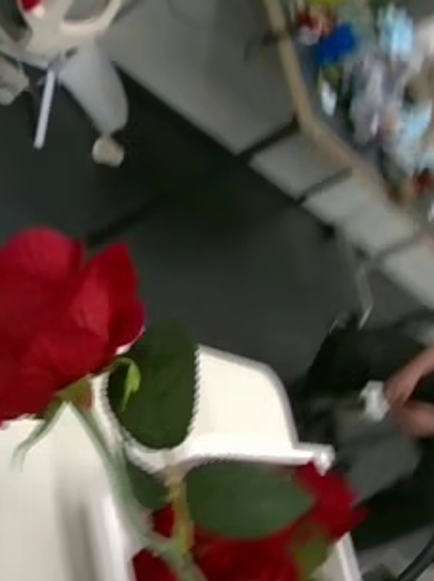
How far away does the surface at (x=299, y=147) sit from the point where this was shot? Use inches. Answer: 132.5 inches
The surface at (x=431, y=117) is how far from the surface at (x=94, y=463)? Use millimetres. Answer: 2213 millimetres
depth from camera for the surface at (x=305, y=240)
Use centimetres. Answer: 364.3 centimetres
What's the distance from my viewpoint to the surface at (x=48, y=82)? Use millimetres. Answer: 2129 millimetres
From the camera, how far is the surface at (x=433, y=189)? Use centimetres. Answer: 248.6 centimetres
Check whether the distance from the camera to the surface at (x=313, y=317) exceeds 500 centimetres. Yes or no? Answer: no
